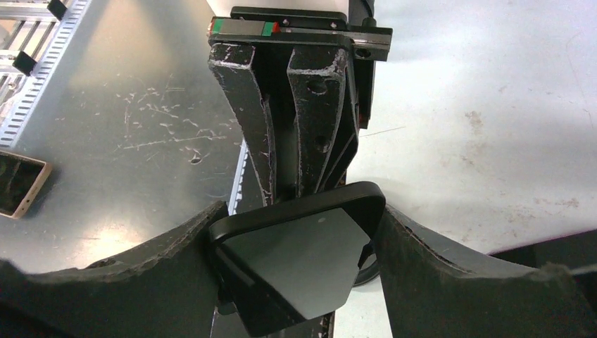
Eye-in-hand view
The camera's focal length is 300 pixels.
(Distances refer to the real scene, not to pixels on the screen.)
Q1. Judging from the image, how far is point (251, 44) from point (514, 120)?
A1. 16.1 inches

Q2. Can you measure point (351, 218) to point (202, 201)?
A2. 12.0 inches

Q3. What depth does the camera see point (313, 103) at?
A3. 4.9 inches

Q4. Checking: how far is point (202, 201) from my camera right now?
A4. 15.1 inches

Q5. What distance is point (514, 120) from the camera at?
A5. 15.7 inches

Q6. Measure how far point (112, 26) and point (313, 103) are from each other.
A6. 21.9 inches

